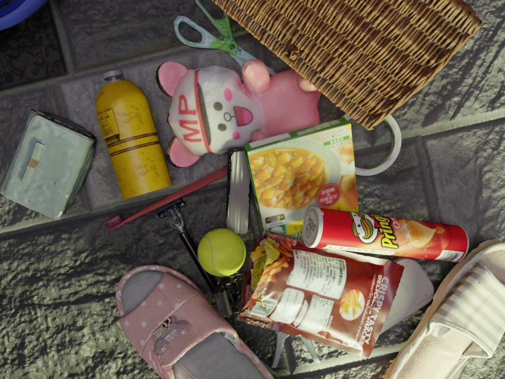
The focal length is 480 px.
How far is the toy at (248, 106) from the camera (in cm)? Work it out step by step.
Edge pixels: (167, 116), (319, 115)
Actual size parallel to the image plane ≈ 19.7 cm
Size in the image = sqrt((319 - 167)^2 + (116 - 115)^2) = 152 px
Distance = focal length * actual size / size in the image = 480 * 19.7 / 152 = 62.2 cm
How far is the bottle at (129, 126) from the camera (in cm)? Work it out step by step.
Edge pixels: (111, 70), (147, 193)
Actual size parallel to the image plane ≈ 17.0 cm
Size in the image = sqrt((147 - 111)^2 + (193 - 70)^2) = 128 px
Distance = focal length * actual size / size in the image = 480 * 17.0 / 128 = 63.8 cm
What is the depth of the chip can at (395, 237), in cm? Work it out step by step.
Edge pixels: (302, 225), (468, 247)
Actual size parallel to the image plane ≈ 21.7 cm
Size in the image = sqrt((468 - 302)^2 + (247 - 225)^2) = 167 px
Distance = focal length * actual size / size in the image = 480 * 21.7 / 167 = 62.4 cm
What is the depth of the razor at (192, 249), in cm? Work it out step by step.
Edge pixels: (158, 209), (215, 290)
Actual size parallel to the image plane ≈ 13.9 cm
Size in the image = sqrt((215 - 158)^2 + (290 - 209)^2) = 99 px
Distance = focal length * actual size / size in the image = 480 * 13.9 / 99 = 67.4 cm
